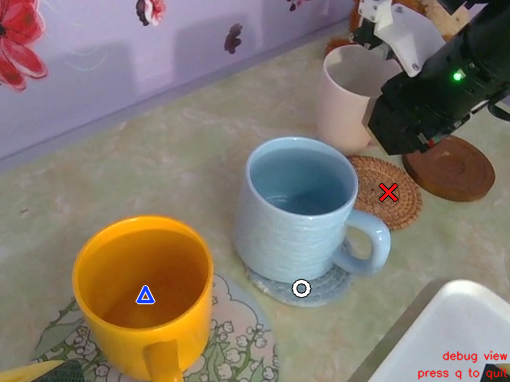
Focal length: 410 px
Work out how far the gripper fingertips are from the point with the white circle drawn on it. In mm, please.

about 265 millimetres

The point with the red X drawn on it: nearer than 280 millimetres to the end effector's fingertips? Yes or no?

no

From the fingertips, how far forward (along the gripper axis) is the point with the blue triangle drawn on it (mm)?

about 187 millimetres

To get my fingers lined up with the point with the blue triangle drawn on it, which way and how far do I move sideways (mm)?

left: 107 millimetres

